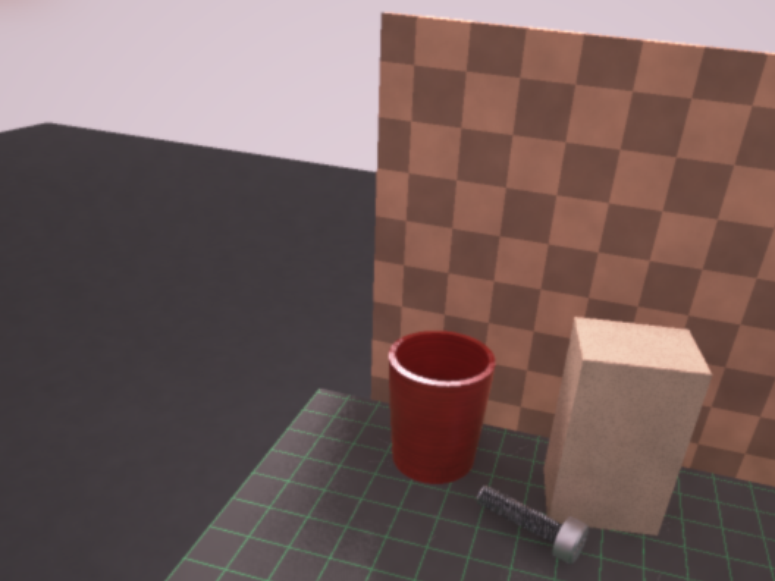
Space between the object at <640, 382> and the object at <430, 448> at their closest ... 5cm
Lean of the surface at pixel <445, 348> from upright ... 3 deg
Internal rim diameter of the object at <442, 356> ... 7cm
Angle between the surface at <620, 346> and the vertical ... 90 deg
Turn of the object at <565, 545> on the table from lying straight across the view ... 39 deg
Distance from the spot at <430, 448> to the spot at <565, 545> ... 12cm
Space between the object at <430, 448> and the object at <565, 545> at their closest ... 3cm
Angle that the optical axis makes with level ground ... 25 deg
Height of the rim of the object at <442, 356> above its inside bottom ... 10cm
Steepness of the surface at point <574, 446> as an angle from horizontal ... 90 deg
